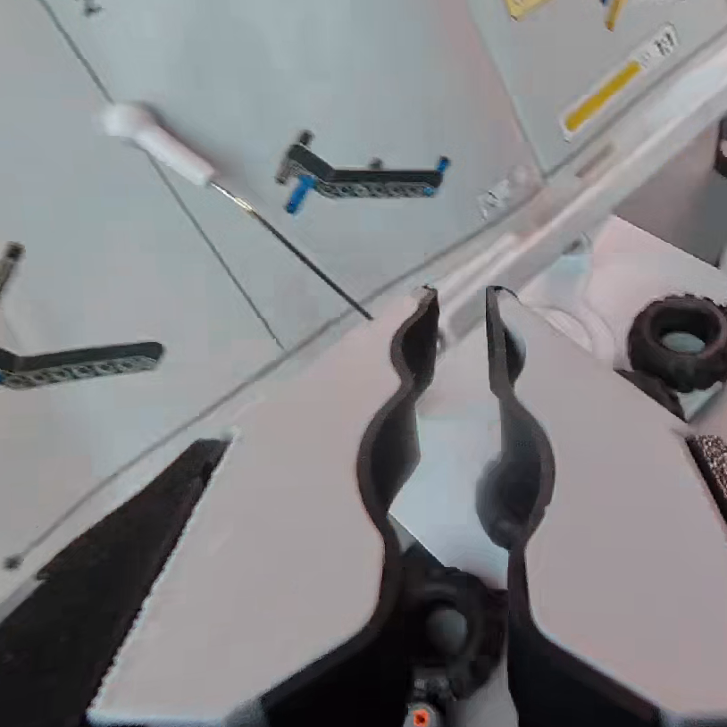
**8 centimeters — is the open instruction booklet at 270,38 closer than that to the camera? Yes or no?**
No.

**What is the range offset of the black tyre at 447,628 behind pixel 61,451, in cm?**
Roughly 11.2 centimeters.

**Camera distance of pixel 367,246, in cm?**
Roughly 20.4 centimeters.

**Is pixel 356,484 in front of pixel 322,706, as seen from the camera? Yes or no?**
No.

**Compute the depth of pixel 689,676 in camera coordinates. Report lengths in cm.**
Roughly 6.2 centimeters.

